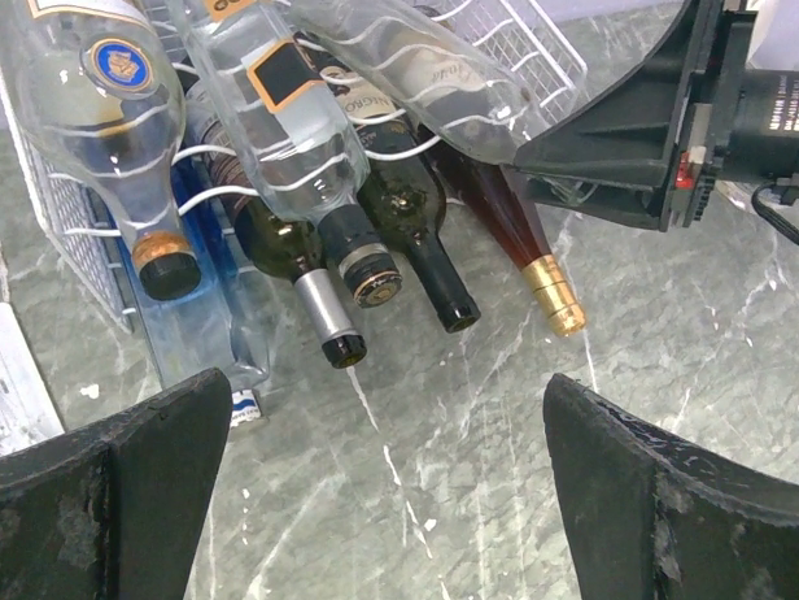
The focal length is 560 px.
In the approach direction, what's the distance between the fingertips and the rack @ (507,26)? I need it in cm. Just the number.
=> 38.7
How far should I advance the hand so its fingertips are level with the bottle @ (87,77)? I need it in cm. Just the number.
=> 19.5
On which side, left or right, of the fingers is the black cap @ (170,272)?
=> left
